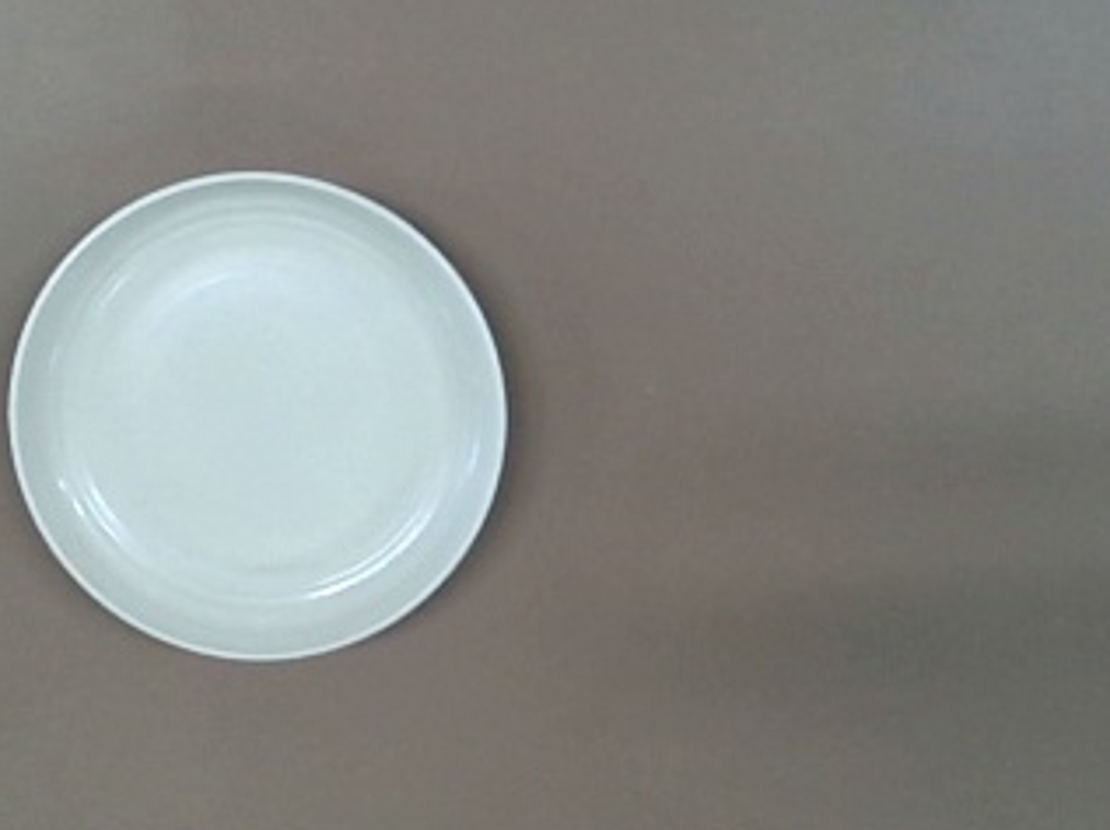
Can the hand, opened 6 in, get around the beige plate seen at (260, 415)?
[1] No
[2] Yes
1
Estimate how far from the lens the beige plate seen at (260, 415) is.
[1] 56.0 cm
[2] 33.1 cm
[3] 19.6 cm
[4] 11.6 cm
1
